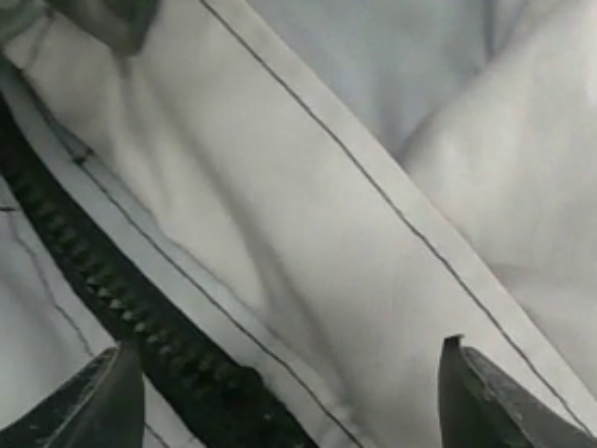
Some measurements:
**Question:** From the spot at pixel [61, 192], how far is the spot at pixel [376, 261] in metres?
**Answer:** 0.059

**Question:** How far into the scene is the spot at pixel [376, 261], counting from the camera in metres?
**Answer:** 0.170

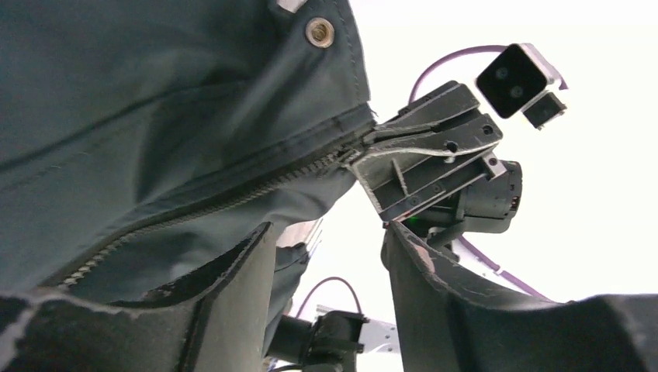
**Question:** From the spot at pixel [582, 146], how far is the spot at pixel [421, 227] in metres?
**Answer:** 0.442

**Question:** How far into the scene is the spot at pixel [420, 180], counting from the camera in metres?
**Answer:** 0.238

